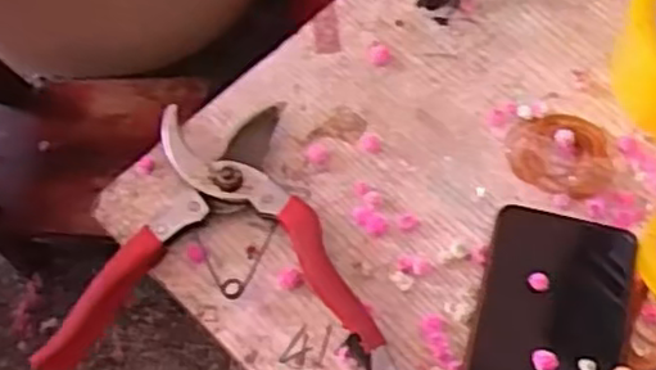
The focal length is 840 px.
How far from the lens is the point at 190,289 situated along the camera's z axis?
1.453 feet

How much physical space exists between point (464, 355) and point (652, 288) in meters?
0.104

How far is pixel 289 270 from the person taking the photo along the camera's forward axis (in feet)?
1.459

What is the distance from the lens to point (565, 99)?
1.600ft

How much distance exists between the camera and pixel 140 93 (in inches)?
41.23

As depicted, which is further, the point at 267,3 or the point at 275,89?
the point at 267,3

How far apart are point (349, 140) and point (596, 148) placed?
0.140 meters

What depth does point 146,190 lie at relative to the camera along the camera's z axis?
47.3cm

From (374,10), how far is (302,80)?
68mm

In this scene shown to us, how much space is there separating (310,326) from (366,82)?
6.08 inches

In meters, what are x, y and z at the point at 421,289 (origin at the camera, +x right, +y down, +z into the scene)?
(0.049, 0.055, 0.440)

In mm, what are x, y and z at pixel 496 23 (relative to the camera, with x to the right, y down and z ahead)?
(104, -99, 518)

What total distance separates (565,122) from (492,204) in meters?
0.068

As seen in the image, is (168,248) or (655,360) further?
(168,248)

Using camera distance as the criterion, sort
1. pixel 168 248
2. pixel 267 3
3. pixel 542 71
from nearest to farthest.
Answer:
pixel 168 248, pixel 542 71, pixel 267 3

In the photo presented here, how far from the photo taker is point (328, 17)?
528mm

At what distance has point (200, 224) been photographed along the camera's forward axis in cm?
45.7

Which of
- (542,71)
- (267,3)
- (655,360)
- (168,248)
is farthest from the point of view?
(267,3)

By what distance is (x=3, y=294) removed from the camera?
115.7 cm

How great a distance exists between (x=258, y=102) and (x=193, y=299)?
0.416 feet

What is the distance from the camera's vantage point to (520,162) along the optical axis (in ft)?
1.532

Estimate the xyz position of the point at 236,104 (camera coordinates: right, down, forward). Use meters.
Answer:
(-0.053, -0.047, 0.499)

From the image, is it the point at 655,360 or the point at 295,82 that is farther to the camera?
the point at 295,82
